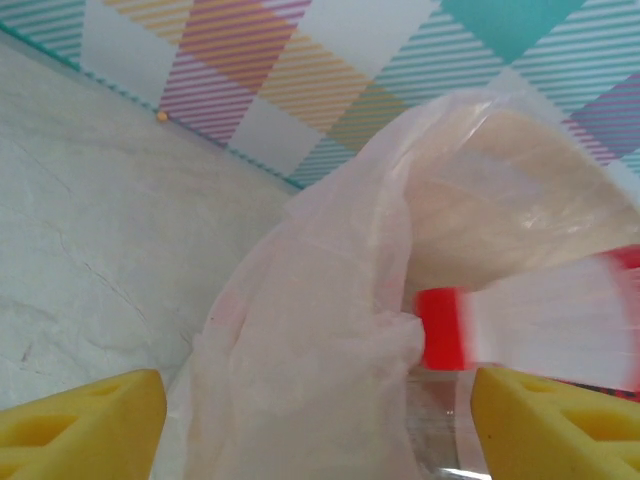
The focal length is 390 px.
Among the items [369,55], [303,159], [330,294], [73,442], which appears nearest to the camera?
[73,442]

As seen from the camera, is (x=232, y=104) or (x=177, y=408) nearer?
(x=177, y=408)

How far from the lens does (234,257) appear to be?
41.4 centimetres

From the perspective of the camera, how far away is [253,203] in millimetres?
455

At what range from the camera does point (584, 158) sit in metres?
0.203

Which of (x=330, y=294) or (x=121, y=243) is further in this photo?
(x=121, y=243)

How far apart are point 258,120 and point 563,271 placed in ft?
1.239

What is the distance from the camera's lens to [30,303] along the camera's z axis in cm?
30.3

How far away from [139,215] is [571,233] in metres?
0.355

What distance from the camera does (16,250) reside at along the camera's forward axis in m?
0.312

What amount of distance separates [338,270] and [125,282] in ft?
1.011

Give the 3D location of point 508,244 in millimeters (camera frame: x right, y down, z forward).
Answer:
(125, 2, 250)

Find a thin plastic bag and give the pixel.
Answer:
(300,329)

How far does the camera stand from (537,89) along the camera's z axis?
0.364 metres

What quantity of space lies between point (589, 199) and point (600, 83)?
0.671 feet

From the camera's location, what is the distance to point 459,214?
0.240 m

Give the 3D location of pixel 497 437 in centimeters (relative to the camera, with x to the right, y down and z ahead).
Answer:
(3.9, 4.1, 8.2)

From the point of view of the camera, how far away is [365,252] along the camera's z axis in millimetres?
90
